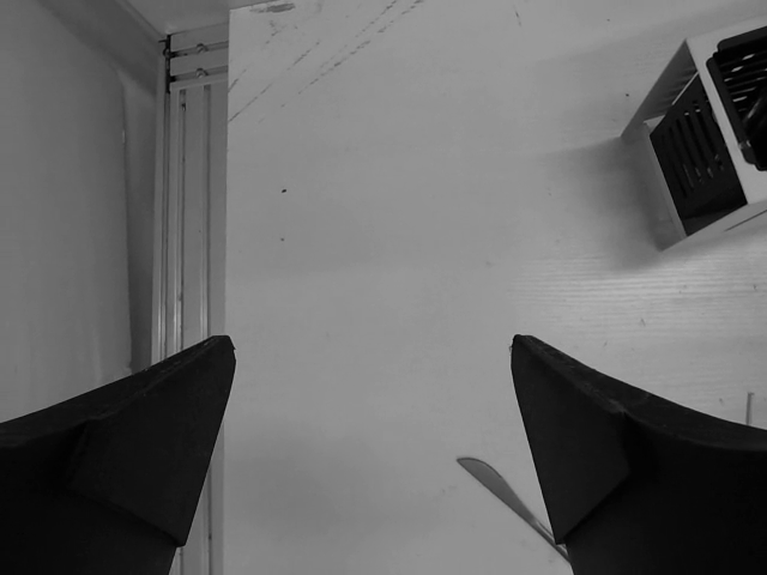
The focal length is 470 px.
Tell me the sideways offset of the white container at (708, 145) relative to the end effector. 213 millimeters to the right
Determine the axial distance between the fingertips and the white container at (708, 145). 180 millimeters
